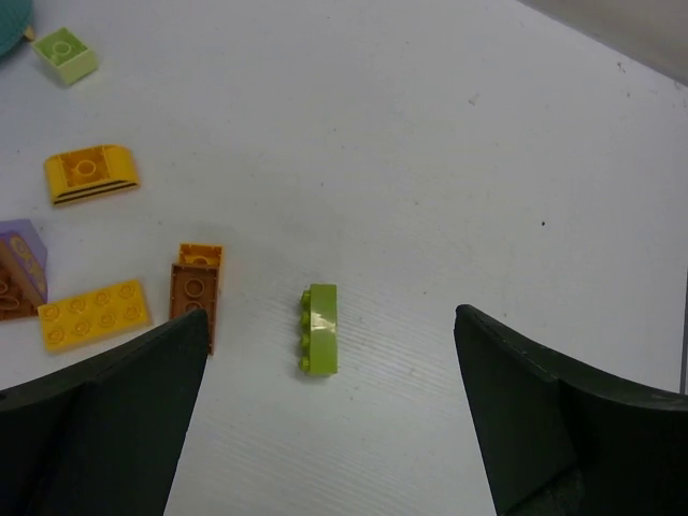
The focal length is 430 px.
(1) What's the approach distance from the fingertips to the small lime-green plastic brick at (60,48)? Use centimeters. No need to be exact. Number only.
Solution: 27
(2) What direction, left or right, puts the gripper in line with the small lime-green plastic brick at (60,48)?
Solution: left
